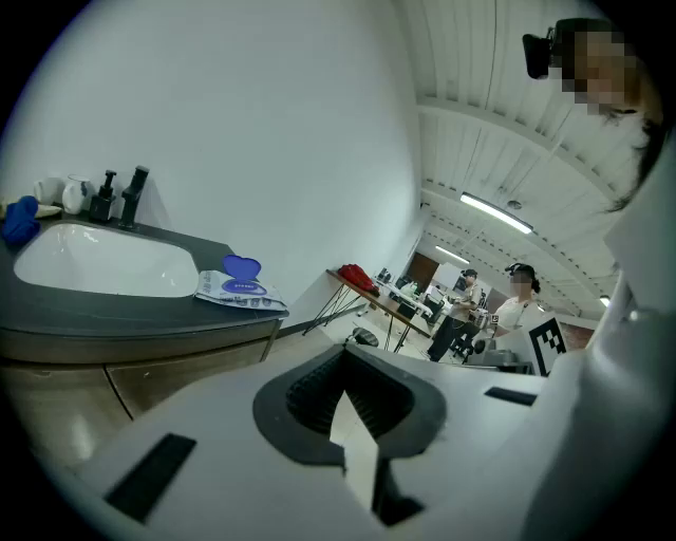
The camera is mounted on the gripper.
Q: distance camera the spot at 209,181
Answer in centimetres.
A: roughly 44 cm
Q: Out of the spot at 316,129 and the spot at 475,181, which one is the farther away?
A: the spot at 475,181
Q: How far is the spot at 353,277 from where the picture was taken? Answer in centimetres.
A: roughly 140 cm
